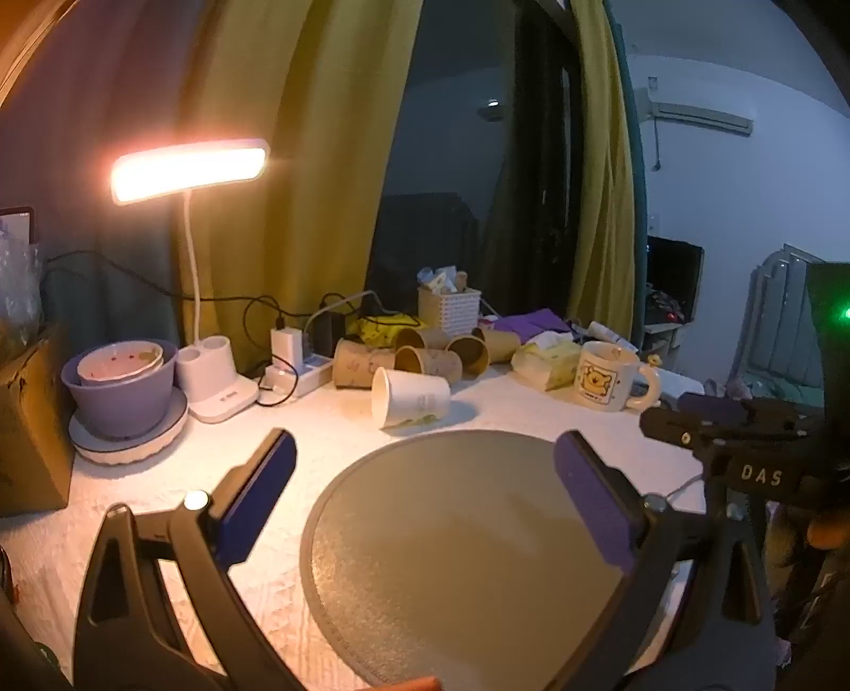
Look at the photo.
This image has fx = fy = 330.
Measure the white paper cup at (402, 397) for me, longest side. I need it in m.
approx. 0.096 metres
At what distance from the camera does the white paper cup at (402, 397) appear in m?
approx. 0.357 metres
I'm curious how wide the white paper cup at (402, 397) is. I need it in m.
approx. 0.058 metres
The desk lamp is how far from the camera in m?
approx. 0.373 metres
